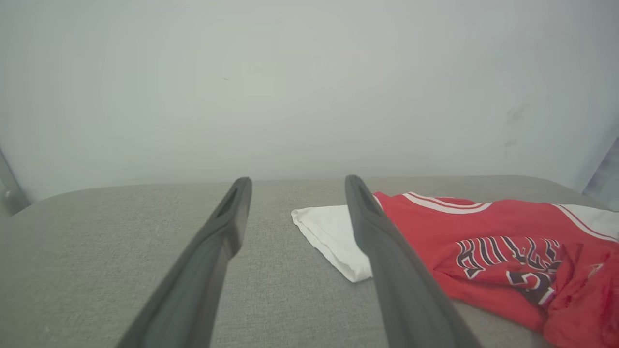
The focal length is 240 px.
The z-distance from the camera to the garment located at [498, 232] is 0.303 metres.
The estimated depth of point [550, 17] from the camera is 0.580 metres.
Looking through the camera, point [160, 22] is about 0.465 metres away.
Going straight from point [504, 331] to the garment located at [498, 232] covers 0.137 metres.
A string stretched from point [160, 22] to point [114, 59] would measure 0.127 metres.
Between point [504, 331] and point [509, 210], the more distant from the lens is point [509, 210].
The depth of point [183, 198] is 0.375 metres.
